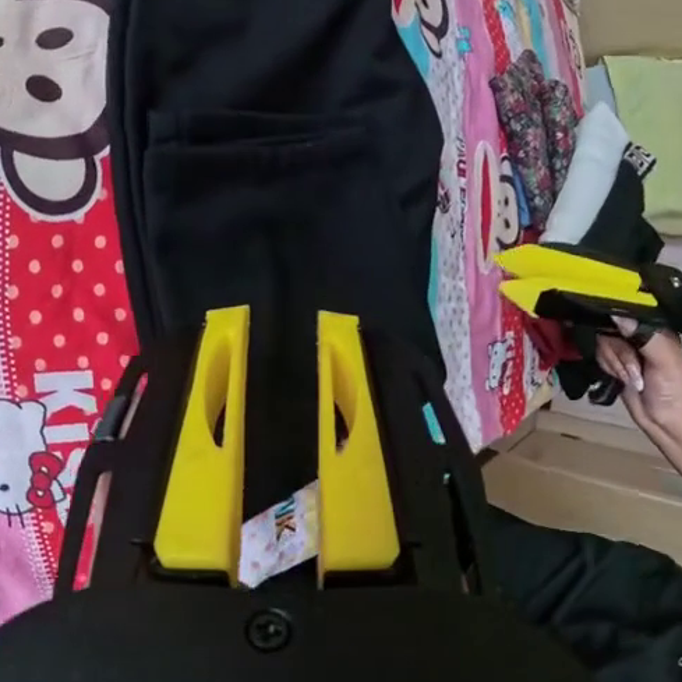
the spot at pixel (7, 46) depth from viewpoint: 175 mm
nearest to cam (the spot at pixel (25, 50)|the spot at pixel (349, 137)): The spot at pixel (25, 50)
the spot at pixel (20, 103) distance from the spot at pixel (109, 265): 153 mm
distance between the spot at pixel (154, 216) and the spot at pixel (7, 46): 195 mm
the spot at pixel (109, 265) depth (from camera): 272 mm
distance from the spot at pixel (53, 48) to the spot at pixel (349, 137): 298 mm
